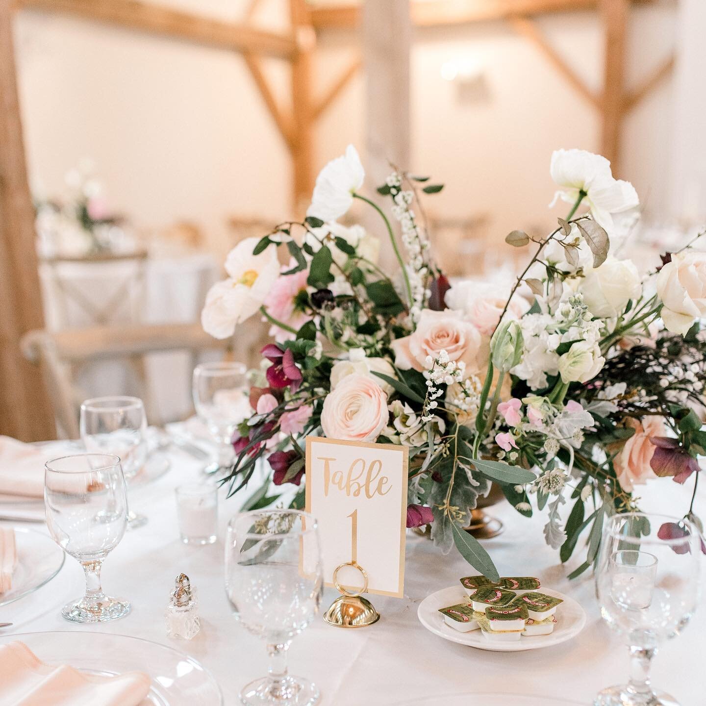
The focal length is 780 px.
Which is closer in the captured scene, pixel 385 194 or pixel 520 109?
pixel 385 194

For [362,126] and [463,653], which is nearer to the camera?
[463,653]

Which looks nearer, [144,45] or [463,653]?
[463,653]

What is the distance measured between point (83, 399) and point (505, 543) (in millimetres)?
2289

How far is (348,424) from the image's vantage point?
87 cm

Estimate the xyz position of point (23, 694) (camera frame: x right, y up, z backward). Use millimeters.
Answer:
(-281, -291, -669)

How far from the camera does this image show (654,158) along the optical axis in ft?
25.2

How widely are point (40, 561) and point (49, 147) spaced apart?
233 inches

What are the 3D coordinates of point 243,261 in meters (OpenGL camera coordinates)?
(-0.15, 0.12, -1.05)

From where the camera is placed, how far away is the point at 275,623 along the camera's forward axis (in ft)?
2.23

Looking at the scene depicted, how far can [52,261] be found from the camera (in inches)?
142

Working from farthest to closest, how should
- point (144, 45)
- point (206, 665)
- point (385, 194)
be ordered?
point (144, 45) → point (385, 194) → point (206, 665)

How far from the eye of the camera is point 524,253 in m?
5.57

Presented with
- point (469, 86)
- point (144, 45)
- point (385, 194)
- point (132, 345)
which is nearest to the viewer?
point (385, 194)

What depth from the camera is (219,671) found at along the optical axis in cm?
77

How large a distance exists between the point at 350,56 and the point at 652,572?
921 cm

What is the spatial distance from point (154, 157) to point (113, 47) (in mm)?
999

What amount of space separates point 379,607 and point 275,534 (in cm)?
28

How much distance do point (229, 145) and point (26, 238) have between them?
5784mm

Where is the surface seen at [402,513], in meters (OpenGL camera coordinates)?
(0.05, -0.17, -0.84)

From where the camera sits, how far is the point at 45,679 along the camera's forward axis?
26.5 inches

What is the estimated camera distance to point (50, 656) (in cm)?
77

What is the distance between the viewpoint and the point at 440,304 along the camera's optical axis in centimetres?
102
